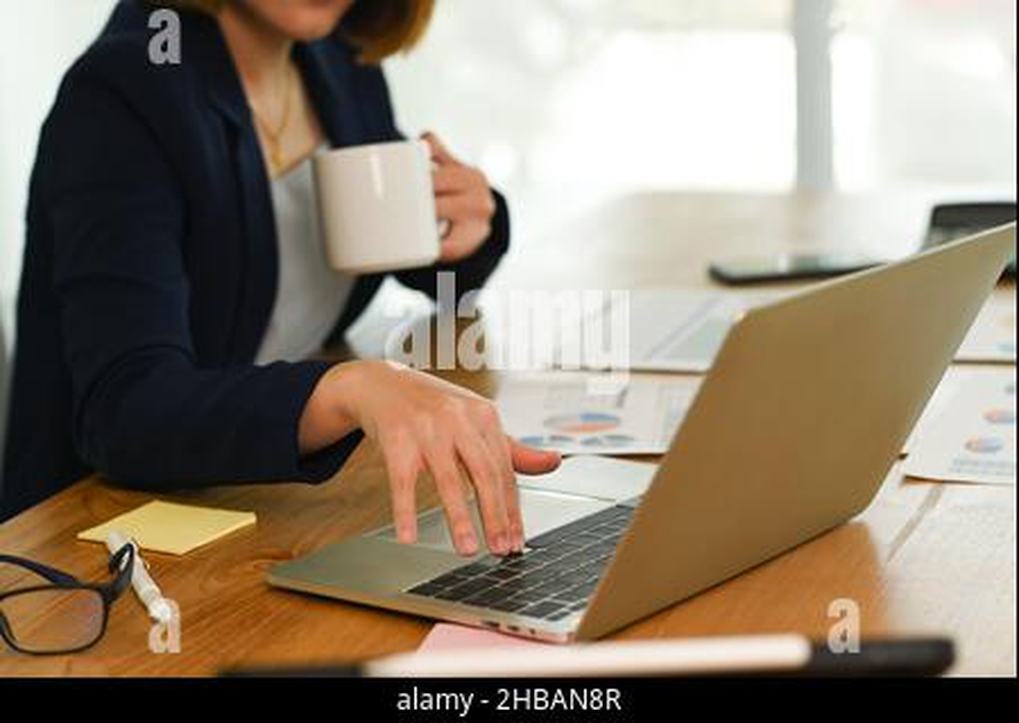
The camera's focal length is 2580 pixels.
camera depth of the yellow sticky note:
1.61m
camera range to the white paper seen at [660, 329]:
2.05m
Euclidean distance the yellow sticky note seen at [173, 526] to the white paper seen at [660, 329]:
0.57m
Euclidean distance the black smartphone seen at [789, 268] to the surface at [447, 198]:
0.34m
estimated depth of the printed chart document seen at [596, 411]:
1.82m
